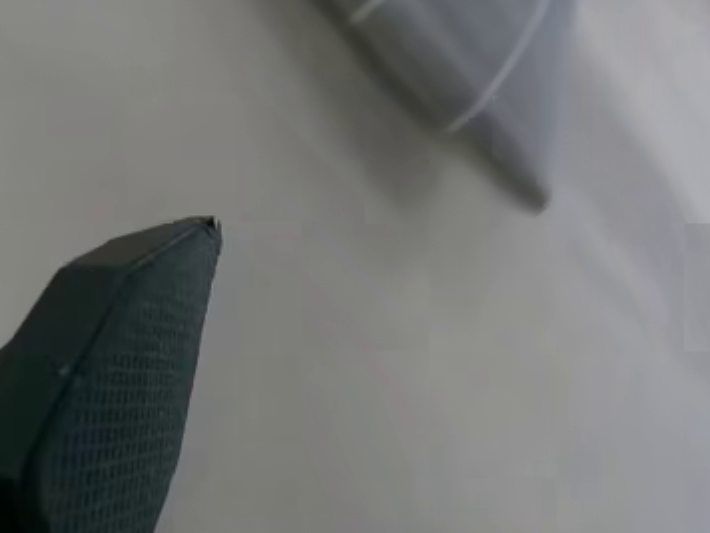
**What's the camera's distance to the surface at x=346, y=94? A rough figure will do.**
around 7 inches

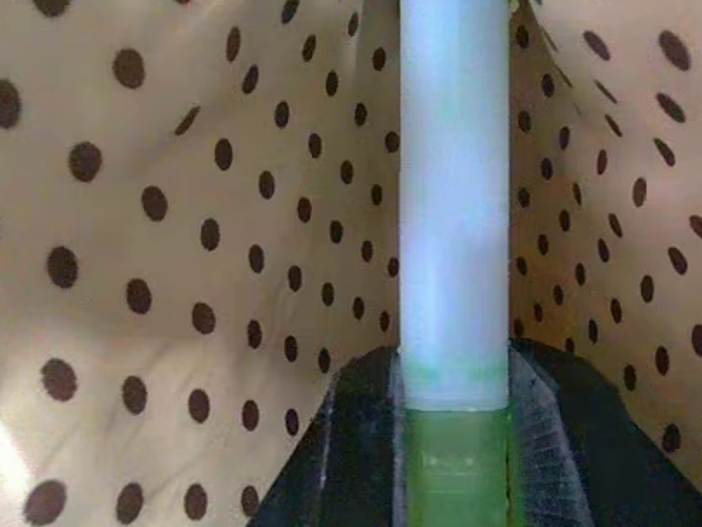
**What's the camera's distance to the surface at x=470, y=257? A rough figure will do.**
around 4 inches

